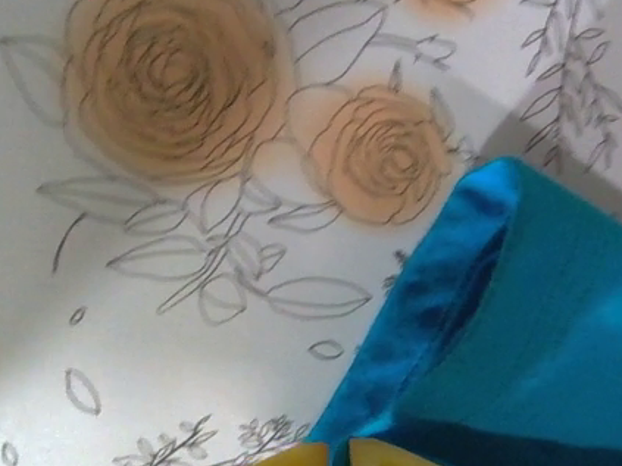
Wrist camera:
1. For this image, determine the depth of the spot at pixel (0,388).
Options: 15 cm | 10 cm | 5 cm | 7 cm
10 cm
2. How far does the spot at pixel (563,0) lie from the point of view of this shot?
Options: 17 cm | 12 cm
12 cm
3. I'd like the distance from the camera to the spot at pixel (53,371).
Options: 16 cm | 11 cm
11 cm
4. is the spot at pixel (334,163) further away than 5 cm from cam
Options: No | Yes
Yes
5. Find the distance between the spot at pixel (0,388) and the spot at pixel (410,162).
Options: 20 cm | 29 cm | 13 cm | 9 cm
9 cm
6. Please report the distance between the lens and the spot at pixel (12,419).
Options: 11 cm | 22 cm
11 cm
